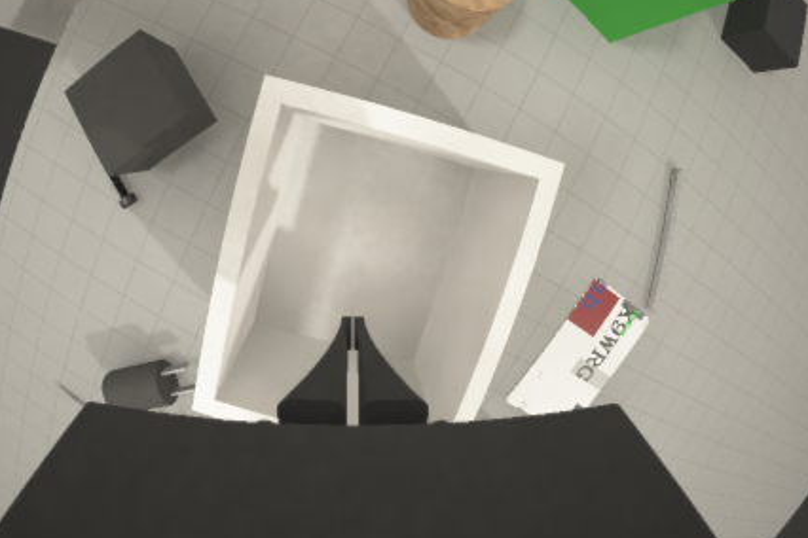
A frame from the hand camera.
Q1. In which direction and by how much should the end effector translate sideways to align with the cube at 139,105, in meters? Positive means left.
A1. 0.085

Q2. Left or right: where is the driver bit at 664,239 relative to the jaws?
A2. right

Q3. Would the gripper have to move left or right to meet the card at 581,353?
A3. right

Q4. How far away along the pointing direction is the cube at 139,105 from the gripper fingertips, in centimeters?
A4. 3.4

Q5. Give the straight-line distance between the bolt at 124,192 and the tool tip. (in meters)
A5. 0.135

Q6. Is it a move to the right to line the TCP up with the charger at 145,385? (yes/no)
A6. no

